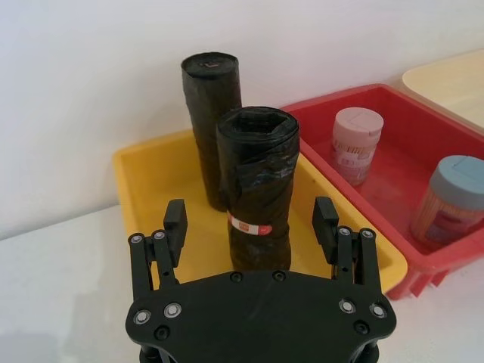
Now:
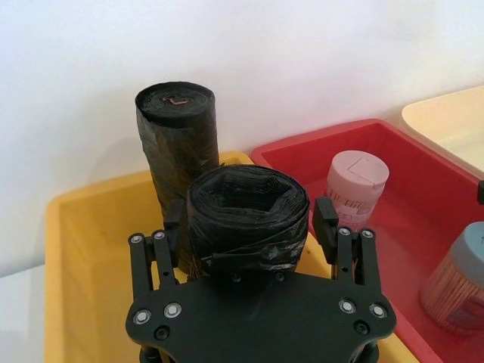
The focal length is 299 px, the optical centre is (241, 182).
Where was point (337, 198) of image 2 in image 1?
[340, 146]
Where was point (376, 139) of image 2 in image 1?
[379, 101]
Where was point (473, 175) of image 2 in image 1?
[459, 123]
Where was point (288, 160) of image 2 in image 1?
[300, 121]
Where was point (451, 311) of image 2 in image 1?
[431, 227]
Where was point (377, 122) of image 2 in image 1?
[380, 86]
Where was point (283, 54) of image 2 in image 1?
[292, 29]
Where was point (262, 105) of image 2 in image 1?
[276, 72]
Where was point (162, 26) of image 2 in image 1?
[196, 10]
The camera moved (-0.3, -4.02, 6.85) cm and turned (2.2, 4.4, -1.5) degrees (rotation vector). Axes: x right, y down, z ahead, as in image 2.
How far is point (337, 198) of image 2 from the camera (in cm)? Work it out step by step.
Match in image 1: (340, 146)
Lens distortion: small
Corrected for the turn = (340, 146) rotated by (-2.2, -4.4, 1.5) degrees = (316, 161)
Parallax in y = 161 - 198 = -37 px
Pixels from centre = 161 - 182 = -21 px
Depth = (focal length * move down - pixels from centre * move ahead) / parallax = (299 * (-4.02) - (-21) * 6.85) / (-37) = (-1201.98 - (-143.85)) / (-37) = -1058.13 / (-37) = 28.6 cm
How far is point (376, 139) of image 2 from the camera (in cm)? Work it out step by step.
Match in image 1: (379, 101)
Lens distortion: small
Corrected for the turn = (379, 101) rotated by (-2.2, -4.4, 1.5) degrees = (353, 119)
Parallax in x = 353 - 376 = -23 px
Pixels from centre = 353 - 241 = 112 px
Depth = (focal length * move right - pixels from centre * move ahead) / parallax = (299 * (-0.3) - 112 * 6.85) / (-23) = (-89.7 - 767.2) / (-23) = -856.9 / (-23) = 37.3 cm
